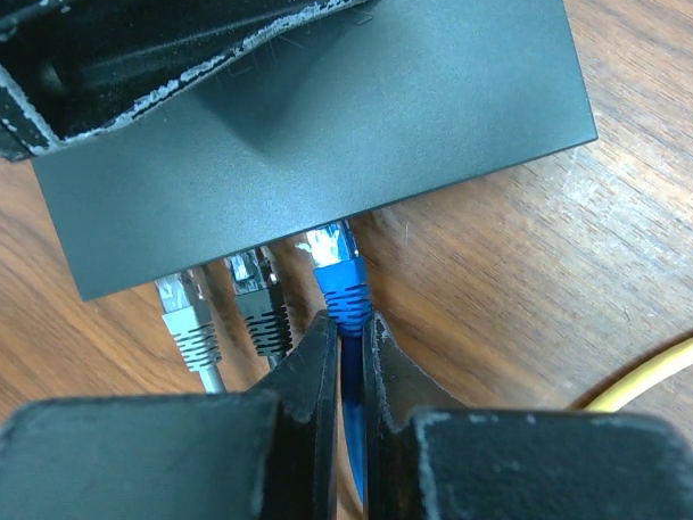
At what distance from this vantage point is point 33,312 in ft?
0.642

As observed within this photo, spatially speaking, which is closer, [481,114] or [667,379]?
[481,114]

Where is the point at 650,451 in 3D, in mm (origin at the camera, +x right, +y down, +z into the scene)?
(22, 14, 32)

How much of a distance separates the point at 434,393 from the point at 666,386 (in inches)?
3.67

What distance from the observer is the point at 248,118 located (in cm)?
12.1

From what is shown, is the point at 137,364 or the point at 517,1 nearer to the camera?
the point at 517,1

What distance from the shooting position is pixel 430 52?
0.351 feet

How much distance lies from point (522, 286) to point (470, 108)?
0.058 m

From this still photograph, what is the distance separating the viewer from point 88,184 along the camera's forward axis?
13.5 centimetres

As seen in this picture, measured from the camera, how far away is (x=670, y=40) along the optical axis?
11.3 centimetres

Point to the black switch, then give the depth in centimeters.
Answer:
[322,107], 11.6 centimeters

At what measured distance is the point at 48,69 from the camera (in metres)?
0.076

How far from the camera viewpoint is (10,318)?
0.200 meters

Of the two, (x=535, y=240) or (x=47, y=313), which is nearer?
(x=535, y=240)

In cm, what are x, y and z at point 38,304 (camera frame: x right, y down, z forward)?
(-13.4, 1.9, 19.4)

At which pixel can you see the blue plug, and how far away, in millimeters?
[341,281], 126 millimeters

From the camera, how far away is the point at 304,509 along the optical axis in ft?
0.189

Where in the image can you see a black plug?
(262, 300)

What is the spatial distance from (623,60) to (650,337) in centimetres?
7.8

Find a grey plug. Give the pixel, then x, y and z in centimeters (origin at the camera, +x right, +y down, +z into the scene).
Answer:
[188,324], at (-5.1, 2.1, 14.6)

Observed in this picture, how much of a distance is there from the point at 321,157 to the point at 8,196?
150 mm
